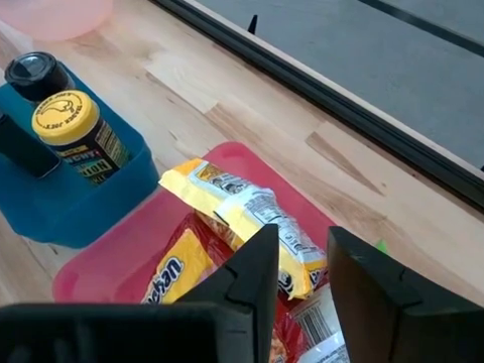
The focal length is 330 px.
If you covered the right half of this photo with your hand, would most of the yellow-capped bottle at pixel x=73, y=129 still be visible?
yes
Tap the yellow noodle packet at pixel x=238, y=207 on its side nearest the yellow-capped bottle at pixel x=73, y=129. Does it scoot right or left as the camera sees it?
right
